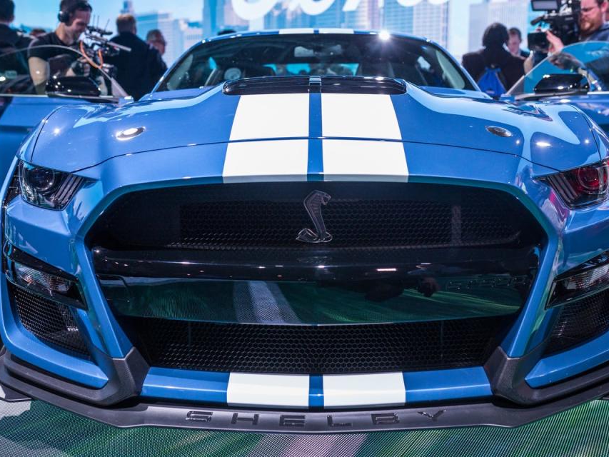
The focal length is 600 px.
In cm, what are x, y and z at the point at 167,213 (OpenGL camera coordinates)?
(-30, 3, -130)

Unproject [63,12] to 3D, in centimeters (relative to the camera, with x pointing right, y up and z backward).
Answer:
(-161, 144, -401)

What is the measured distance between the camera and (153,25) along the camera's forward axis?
27.9 ft

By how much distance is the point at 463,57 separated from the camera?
5.07 meters

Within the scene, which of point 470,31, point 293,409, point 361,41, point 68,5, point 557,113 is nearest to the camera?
point 293,409

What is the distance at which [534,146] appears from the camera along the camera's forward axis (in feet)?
4.36

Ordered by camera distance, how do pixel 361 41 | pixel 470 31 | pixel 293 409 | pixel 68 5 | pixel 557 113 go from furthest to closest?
pixel 470 31
pixel 68 5
pixel 361 41
pixel 557 113
pixel 293 409

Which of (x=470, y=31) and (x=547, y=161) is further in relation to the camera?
(x=470, y=31)

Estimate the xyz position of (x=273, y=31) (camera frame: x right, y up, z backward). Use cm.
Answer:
(-15, 92, -281)

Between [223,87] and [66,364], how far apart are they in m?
0.90

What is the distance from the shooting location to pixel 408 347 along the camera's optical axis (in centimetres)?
132

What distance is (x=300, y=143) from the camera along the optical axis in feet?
4.15

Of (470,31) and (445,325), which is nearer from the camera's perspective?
(445,325)

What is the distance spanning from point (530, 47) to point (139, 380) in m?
3.80

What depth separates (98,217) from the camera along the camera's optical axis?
1.24m

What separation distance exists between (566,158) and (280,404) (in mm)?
815

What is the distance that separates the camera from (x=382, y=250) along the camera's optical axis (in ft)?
4.11

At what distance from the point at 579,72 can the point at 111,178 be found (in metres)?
2.39

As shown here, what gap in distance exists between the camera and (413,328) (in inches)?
52.1

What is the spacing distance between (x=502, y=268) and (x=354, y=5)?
23.9ft

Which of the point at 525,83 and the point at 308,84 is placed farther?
the point at 525,83

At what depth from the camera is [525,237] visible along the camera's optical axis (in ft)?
4.18

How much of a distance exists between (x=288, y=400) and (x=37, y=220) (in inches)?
26.2
